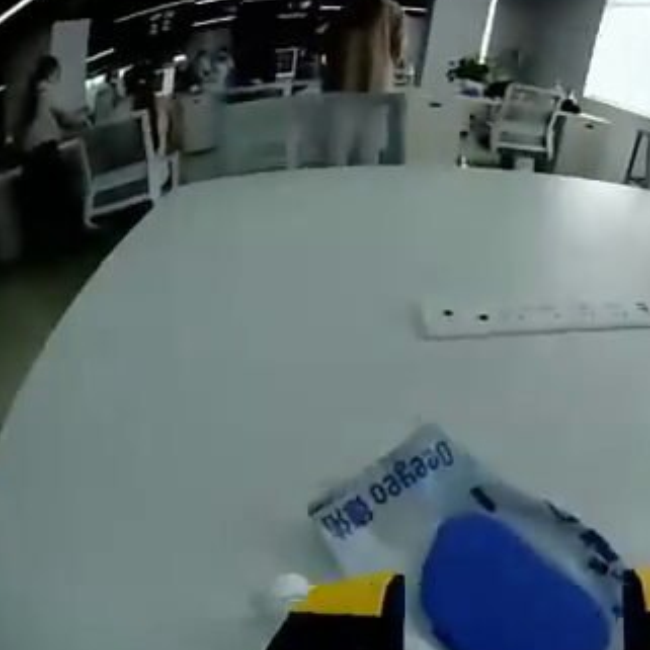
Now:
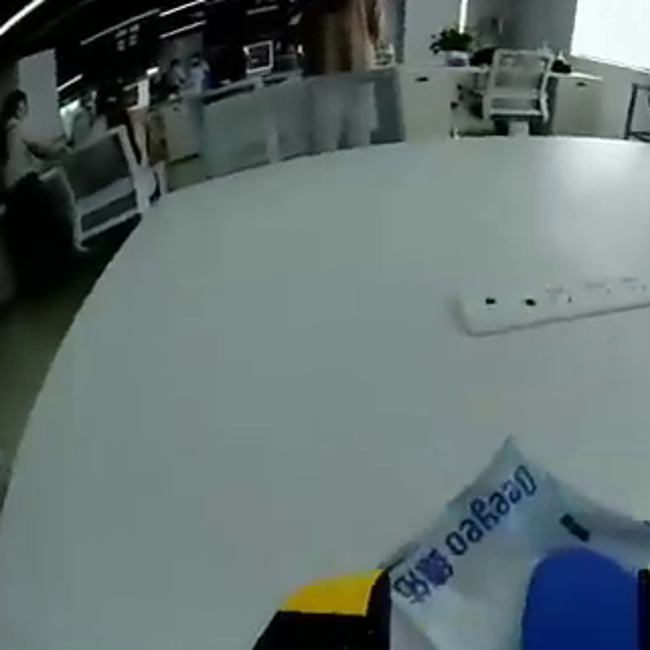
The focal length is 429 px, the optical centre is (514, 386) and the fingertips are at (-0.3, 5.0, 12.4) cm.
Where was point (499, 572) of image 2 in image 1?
[415, 525]
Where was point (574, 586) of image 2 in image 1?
[478, 548]
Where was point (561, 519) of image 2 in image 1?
[472, 490]
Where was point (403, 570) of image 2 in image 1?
[331, 509]
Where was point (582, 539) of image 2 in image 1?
[488, 509]
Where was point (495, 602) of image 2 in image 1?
[404, 548]
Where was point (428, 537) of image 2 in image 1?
[354, 485]
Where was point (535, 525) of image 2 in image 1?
[448, 491]
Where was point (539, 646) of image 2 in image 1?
[438, 593]
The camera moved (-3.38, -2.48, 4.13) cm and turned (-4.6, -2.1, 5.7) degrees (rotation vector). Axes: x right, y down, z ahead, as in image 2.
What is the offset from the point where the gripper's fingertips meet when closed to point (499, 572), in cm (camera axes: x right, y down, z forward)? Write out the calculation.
Same point in image 1: (415, 525)
Lens distortion: small
Corrected for the turn = (415, 525) rotated by (4.6, 2.1, -5.7) degrees = (446, 495)
Parallax in y = 495 - 572 = -77 px
Pixels from centre = 495 - 386 = 109 px
Depth = (focal length × move down - pixels from centre × move ahead) / parallax = (429 × (-2.48) - 109 × 4.13) / (-77) = (-1063.92 - 450.17) / (-77) = -1514.09 / (-77) = 19.7 cm
Right of the camera ≈ -0.7 cm
Down from the camera ≈ 9.1 cm
From the fingertips = (right, down, depth) - fingertips = (-0.7, 9.1, 19.7) - (-0.3, 5.0, 12.4) = (-0.4, 4.1, 7.3) cm
Between the fingers? no
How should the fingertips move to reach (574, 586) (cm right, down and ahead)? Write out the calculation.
Same point in image 1: (478, 548)
Lens distortion: too large to triangulate
Depth ≈ 18.6 cm
Right of the camera ≈ 2.8 cm
Down from the camera ≈ 9.5 cm
From the fingertips = (right, down, depth) - fingertips = (2.8, 9.5, 18.6) - (-0.3, 5.0, 12.4) = (3.1, 4.5, 6.2) cm
Between the fingers? no
